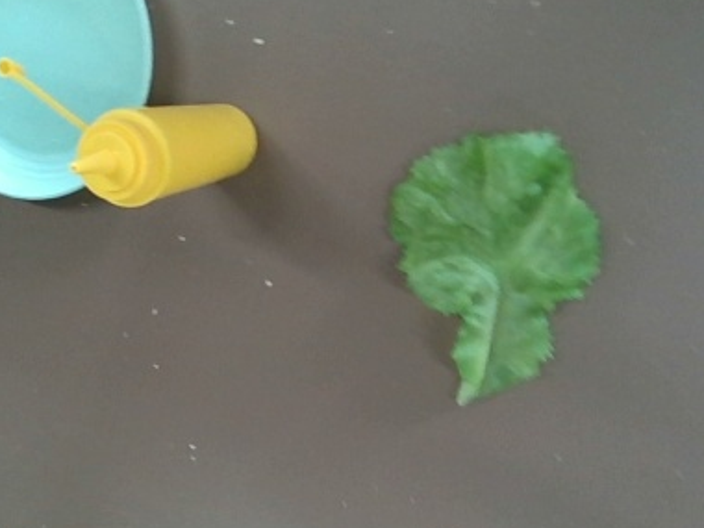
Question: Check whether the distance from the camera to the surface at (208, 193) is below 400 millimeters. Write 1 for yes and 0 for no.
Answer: 0

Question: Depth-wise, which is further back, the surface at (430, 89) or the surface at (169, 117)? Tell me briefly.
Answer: It's the surface at (430, 89).

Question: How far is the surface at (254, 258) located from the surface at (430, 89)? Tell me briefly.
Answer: Roughly 157 millimeters.

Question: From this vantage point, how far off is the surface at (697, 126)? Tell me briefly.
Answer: Its depth is about 416 millimeters.

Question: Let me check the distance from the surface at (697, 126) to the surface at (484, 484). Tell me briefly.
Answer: About 252 millimeters.

